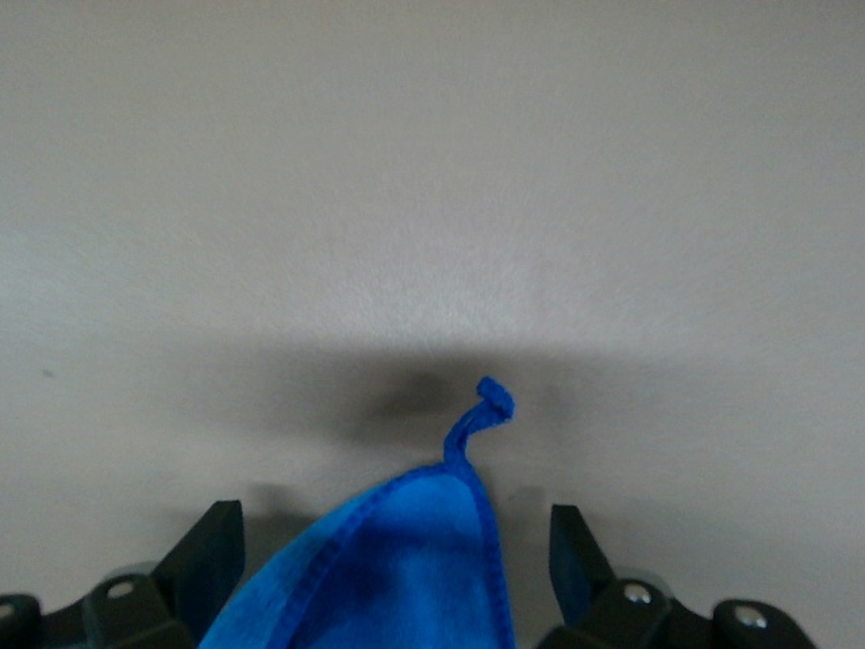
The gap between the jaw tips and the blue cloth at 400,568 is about 15 millimeters.
